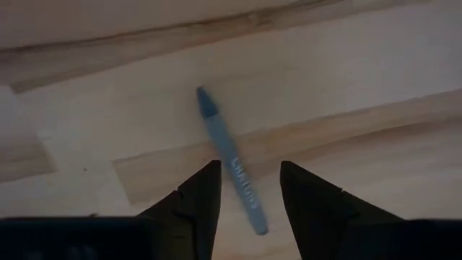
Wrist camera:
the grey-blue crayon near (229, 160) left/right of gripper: Left
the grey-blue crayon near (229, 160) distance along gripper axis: 1.1 centimetres
